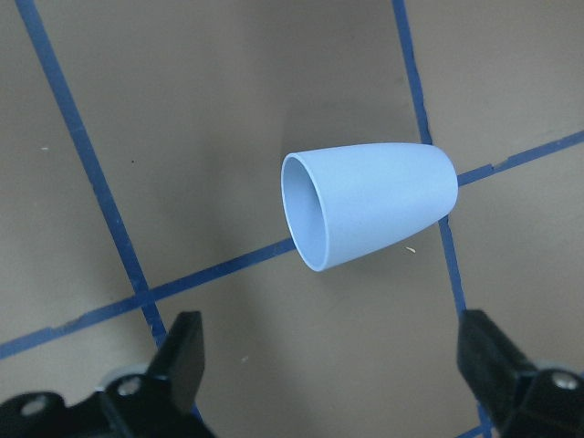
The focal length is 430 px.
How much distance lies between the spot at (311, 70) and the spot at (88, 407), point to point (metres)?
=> 0.261
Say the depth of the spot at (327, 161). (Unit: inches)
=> 10.1
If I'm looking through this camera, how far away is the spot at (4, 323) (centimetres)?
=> 28.1
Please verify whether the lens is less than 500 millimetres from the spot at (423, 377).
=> yep
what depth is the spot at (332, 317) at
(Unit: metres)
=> 0.343
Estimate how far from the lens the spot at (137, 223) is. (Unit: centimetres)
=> 29.2
